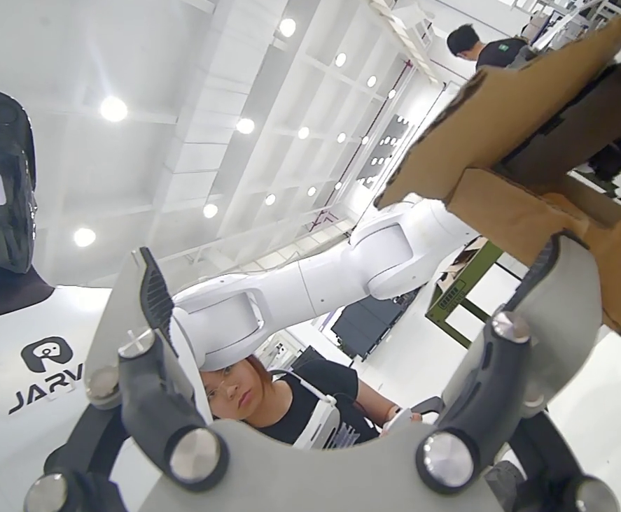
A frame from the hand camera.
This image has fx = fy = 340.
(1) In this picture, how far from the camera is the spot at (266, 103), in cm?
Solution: 459.0 cm.
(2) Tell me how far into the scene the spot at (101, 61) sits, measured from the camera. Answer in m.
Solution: 3.222 m.
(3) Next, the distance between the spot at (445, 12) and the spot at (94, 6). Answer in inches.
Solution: 153.1 in.
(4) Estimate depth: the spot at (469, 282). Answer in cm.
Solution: 86.5 cm.
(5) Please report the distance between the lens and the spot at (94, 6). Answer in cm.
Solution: 288.8 cm.
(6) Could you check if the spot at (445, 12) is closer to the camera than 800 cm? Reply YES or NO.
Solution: YES.
